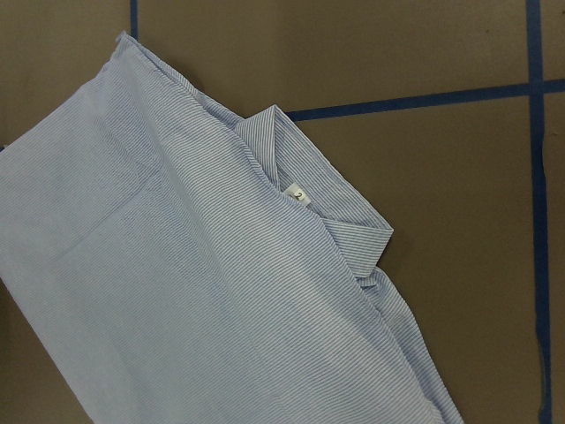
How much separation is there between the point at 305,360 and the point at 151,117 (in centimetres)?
28.7

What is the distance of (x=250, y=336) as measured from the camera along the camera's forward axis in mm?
370

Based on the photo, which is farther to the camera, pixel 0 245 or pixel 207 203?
pixel 0 245

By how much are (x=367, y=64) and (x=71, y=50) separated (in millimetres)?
361

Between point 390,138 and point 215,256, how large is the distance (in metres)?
0.193

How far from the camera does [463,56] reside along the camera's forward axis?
1.120 ft

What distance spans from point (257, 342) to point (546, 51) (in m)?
0.339

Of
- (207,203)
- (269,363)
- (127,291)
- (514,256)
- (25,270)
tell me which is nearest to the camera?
(514,256)

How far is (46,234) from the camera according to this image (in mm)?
486

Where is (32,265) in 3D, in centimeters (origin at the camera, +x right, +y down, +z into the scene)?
(-30.4, 6.6, 49.3)

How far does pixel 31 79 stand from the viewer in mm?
516

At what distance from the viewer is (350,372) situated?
1.106ft

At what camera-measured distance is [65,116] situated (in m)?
0.482

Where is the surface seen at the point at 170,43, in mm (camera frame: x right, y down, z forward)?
(-122, -181, 442)

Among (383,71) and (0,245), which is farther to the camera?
(0,245)

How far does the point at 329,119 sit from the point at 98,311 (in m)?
0.323

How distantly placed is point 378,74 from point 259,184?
14.6cm

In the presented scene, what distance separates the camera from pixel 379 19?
36.5cm

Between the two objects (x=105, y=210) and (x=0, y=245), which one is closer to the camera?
(x=105, y=210)

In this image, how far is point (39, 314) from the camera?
0.486 metres

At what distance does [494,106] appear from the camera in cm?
33.2

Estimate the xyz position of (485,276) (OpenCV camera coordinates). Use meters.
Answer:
(0.163, 0.053, 0.331)

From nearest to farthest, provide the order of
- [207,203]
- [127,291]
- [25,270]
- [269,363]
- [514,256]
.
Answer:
[514,256] → [269,363] → [207,203] → [127,291] → [25,270]
